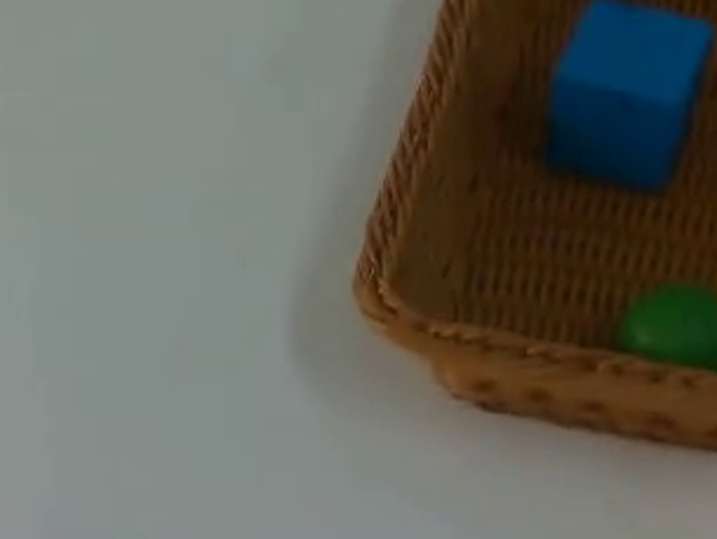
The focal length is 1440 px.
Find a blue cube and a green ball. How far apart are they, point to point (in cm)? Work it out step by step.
Blue cube: pixel (628, 71), depth ≈ 56.8 cm
Green ball: pixel (687, 325), depth ≈ 50.7 cm
Offset in the image plane ≈ 9.7 cm
Depth offset = 56.8 − 50.7 = 6.1 cm
Total distance = √(offset in the image plane² + depth offset²) = √(9.7² + 6.1²) = 11.5 cm
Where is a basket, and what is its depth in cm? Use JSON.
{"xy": [504, 267], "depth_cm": 58.3}
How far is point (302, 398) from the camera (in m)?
0.561
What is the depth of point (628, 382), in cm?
47.7
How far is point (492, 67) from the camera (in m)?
0.630
